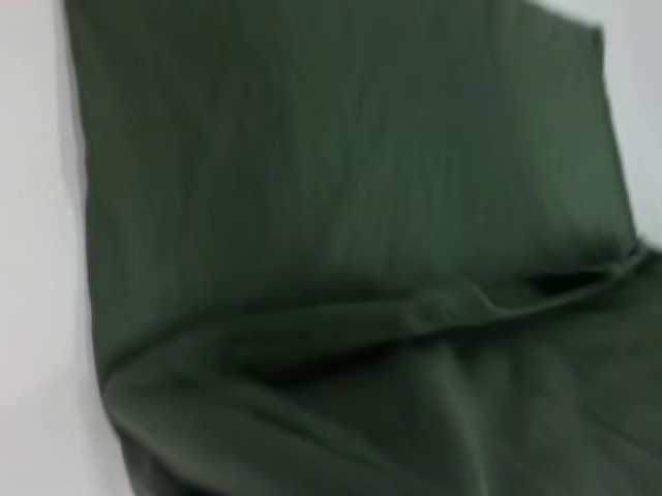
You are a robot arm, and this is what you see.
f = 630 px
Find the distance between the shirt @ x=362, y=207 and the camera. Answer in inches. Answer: Roughly 15.1 in from the viewpoint.
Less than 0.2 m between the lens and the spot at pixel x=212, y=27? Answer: no
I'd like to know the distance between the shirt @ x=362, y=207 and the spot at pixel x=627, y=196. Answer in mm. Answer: It's about 353 mm.
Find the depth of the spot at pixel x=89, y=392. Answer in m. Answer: It's about 0.266 m away.
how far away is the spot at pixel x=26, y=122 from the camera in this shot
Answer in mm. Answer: The spot at pixel x=26, y=122 sits about 272 mm away.
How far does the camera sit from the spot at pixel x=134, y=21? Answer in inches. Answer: It's about 12.2 in away.
